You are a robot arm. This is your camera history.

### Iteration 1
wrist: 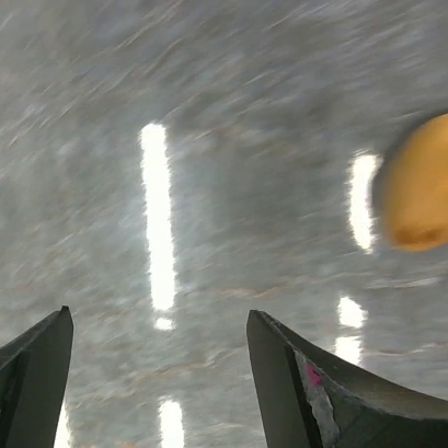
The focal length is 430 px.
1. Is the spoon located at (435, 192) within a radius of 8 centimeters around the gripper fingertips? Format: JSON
{"result": false}

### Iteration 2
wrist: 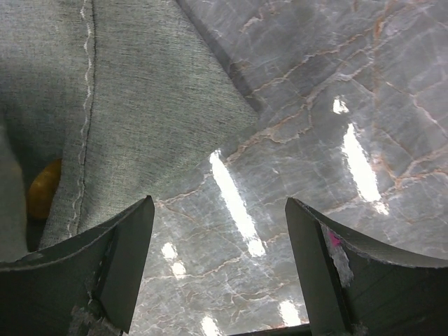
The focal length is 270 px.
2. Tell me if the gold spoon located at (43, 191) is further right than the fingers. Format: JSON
{"result": false}
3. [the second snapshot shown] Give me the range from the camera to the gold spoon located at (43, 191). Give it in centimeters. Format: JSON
{"result_cm": 23.9}
